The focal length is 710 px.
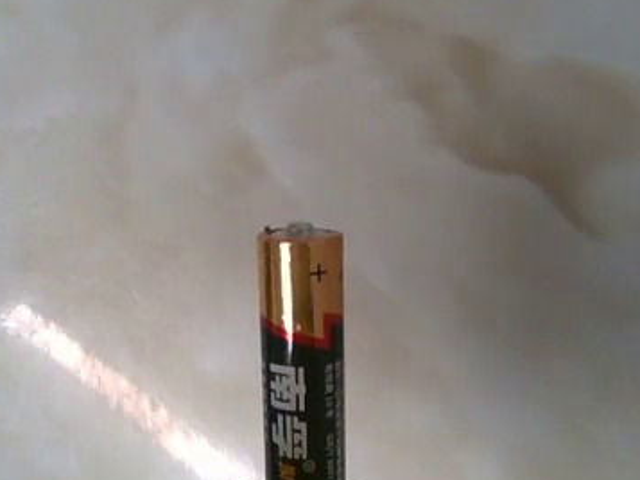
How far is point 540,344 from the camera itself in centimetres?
13.7

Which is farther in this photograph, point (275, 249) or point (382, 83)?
point (382, 83)

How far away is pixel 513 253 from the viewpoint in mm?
137

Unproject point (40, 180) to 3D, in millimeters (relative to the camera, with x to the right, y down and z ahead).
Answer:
(-60, -13, 150)

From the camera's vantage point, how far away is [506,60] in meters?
0.135

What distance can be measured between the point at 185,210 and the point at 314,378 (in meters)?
0.072

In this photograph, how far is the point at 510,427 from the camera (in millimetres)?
139

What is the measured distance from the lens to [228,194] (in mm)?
144

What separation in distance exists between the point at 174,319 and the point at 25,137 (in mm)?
51

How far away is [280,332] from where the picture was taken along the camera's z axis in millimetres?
83

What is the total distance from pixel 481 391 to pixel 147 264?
0.240 feet

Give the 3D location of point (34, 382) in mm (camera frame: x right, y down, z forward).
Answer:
(-63, 32, 153)

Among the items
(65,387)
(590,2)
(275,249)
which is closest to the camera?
(275,249)

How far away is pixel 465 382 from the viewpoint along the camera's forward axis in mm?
140

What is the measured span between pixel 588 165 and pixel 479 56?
0.095ft

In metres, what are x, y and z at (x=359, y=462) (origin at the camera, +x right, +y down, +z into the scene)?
(0.008, 0.046, 0.144)

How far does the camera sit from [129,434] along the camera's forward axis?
15.1cm

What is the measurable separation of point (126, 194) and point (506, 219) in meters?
0.077

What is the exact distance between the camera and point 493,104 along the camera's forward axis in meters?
0.136

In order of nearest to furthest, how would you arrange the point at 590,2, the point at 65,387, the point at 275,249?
the point at 275,249, the point at 590,2, the point at 65,387

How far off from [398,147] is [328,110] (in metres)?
0.016

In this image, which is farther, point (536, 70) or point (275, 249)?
point (536, 70)

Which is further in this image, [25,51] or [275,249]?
[25,51]
